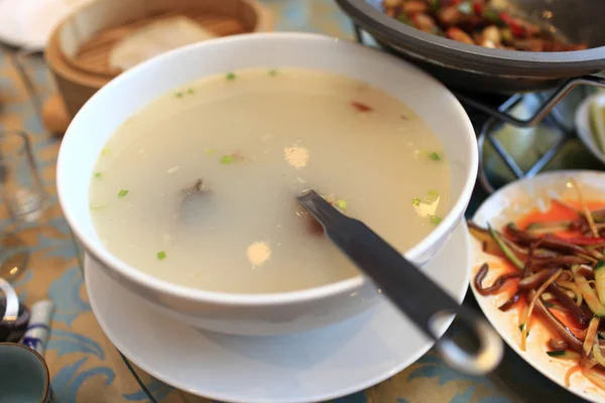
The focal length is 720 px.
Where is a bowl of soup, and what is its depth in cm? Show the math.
Pixel: (244, 175)
Edges: (63, 203), (474, 148)
Size in pixels = sqrt((474 - 63)^2 + (203 - 148)^2) = 415 px
Actual size ≈ 22.5 cm
Distance from the camera = focal length * actual size / size in pixels = 720 * 22.5 / 415 = 39.0 cm
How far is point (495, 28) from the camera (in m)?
0.495
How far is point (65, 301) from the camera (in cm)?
42.1
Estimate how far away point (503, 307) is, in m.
0.391
